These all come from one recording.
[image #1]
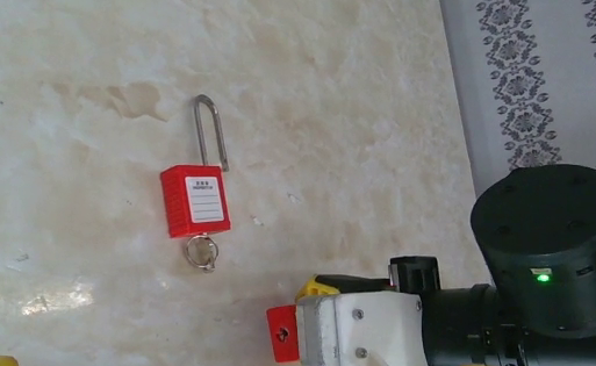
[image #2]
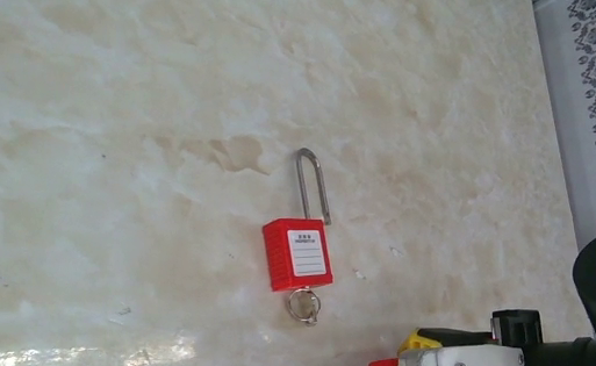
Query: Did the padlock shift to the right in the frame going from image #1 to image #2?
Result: Yes.
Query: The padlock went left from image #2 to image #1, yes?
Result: Yes.
